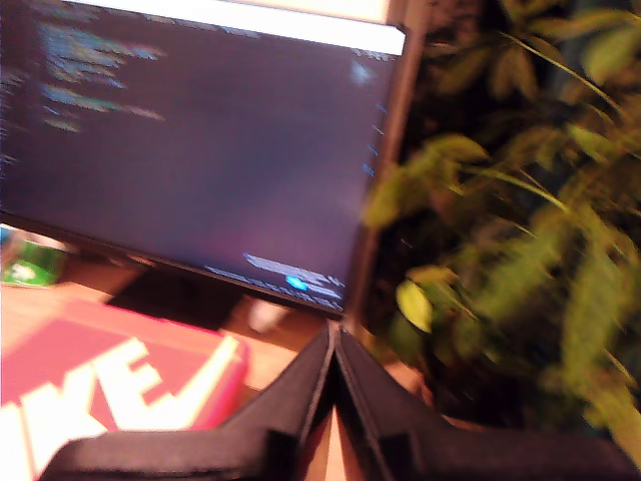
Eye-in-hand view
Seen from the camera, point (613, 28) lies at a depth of 17.2 inches.
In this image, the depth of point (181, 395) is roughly 16.4 inches.
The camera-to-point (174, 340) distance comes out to 18.7 inches.
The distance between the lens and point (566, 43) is 18.5 inches.
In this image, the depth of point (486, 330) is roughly 18.1 inches.
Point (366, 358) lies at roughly 4.3 inches from the camera.
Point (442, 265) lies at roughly 19.7 inches from the camera.
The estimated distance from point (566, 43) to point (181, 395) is 20.2 inches.
